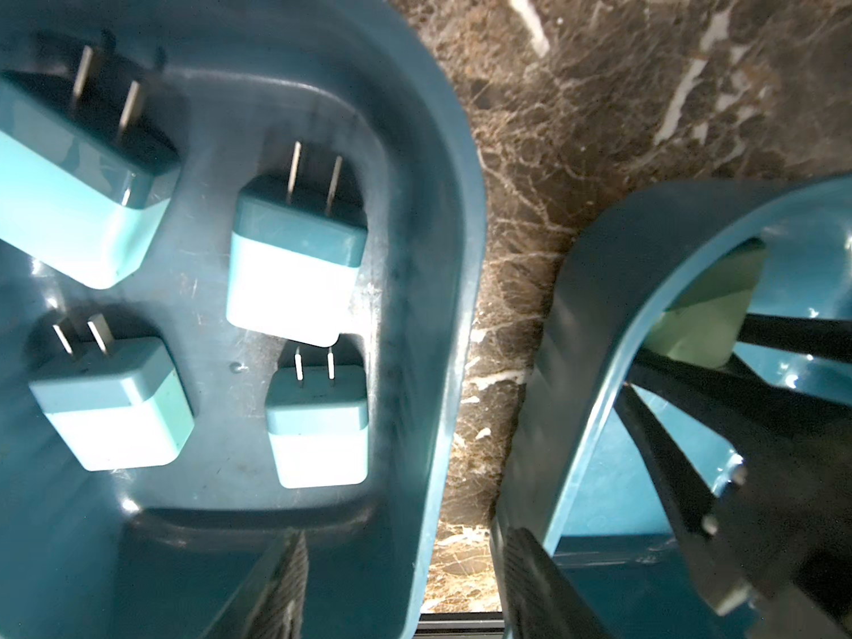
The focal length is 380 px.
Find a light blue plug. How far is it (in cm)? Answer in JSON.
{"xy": [301, 232], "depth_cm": 11.7}
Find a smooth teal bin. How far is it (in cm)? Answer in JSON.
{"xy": [93, 569], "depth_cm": 17.7}
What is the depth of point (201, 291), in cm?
15.2
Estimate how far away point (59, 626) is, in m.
0.157
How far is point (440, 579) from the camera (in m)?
0.259
